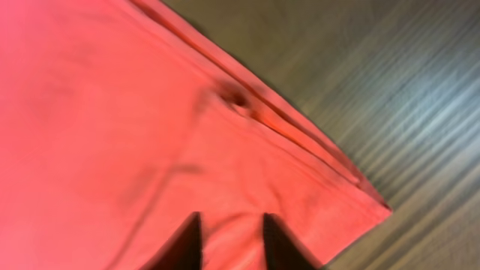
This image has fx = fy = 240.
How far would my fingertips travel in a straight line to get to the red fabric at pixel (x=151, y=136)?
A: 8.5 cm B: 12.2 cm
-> B
